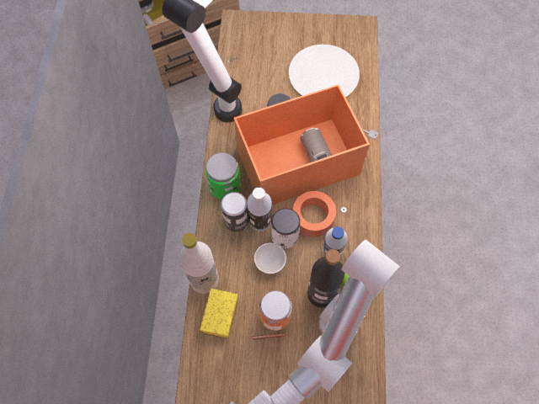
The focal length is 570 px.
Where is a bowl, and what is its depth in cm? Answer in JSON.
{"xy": [269, 257], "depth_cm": 151.6}
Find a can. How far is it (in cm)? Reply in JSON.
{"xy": [235, 211], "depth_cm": 144.3}
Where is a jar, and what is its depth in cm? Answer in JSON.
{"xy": [275, 310], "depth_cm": 135.2}
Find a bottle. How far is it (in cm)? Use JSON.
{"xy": [325, 279], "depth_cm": 127.7}
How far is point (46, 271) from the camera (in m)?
1.259
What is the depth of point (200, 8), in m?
1.203
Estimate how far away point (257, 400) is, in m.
1.110
